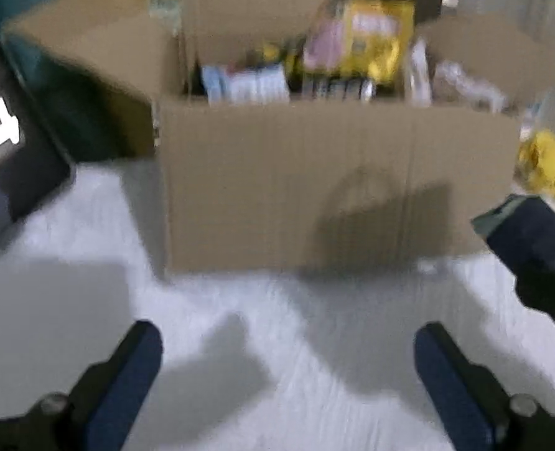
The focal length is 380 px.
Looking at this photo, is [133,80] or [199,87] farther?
[199,87]

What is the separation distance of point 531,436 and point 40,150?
0.389 meters

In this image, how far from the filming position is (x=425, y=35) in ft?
1.245

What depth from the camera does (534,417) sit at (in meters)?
0.062

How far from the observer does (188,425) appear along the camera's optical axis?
0.189 metres

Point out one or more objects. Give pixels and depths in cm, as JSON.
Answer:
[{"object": "yellow bag", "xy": [369, 38], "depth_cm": 28.4}]

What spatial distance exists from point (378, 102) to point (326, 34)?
0.124 m

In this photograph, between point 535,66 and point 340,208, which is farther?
point 535,66

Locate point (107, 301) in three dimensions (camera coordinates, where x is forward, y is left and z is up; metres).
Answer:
(0.250, 0.121, -0.054)

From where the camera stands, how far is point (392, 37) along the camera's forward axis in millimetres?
276

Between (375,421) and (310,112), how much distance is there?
0.183 m

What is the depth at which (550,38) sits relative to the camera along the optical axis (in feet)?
1.823

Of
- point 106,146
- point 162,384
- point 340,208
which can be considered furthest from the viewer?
point 106,146

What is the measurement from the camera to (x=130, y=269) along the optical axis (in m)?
0.274

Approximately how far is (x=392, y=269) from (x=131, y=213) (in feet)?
0.747

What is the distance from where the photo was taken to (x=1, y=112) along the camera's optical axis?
272 millimetres

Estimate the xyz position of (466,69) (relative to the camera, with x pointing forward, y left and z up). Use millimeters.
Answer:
(304, -176, 146)

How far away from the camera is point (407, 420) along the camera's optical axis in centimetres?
19.6
